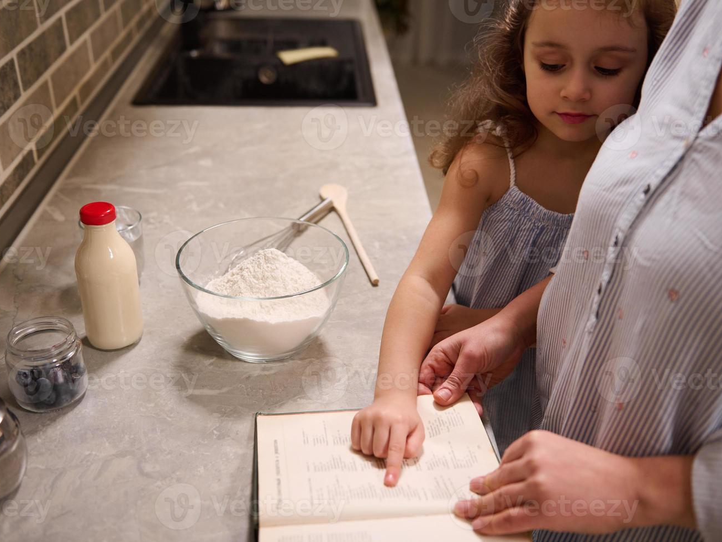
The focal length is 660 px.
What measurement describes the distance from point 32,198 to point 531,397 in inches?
37.8

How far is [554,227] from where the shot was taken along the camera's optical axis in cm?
105

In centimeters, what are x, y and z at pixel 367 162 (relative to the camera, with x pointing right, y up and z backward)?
(1, 24, -148)

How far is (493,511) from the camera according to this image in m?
0.68

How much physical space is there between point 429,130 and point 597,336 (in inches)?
117

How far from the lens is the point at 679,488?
66 centimetres

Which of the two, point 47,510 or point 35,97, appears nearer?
point 47,510

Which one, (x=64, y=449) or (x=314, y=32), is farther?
(x=314, y=32)

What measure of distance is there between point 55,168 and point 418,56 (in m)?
3.66

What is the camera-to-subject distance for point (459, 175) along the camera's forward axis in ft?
3.47

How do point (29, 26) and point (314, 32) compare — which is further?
point (314, 32)

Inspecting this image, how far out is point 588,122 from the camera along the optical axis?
3.11 feet

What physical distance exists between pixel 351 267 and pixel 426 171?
2.37m

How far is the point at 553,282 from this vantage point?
87 centimetres

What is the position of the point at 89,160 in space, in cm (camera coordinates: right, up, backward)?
(-59, 24, -144)

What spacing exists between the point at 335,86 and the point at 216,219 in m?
0.99

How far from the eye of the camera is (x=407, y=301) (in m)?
0.95

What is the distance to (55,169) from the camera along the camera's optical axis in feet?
4.39

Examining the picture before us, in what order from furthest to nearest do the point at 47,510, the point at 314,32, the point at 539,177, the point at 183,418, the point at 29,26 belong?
1. the point at 314,32
2. the point at 29,26
3. the point at 539,177
4. the point at 183,418
5. the point at 47,510

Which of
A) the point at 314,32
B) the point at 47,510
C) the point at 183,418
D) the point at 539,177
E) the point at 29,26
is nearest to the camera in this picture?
the point at 47,510

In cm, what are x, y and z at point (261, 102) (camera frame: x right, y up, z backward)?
(-27, 46, -180)

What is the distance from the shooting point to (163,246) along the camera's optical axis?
1156mm

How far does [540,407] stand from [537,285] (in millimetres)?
193
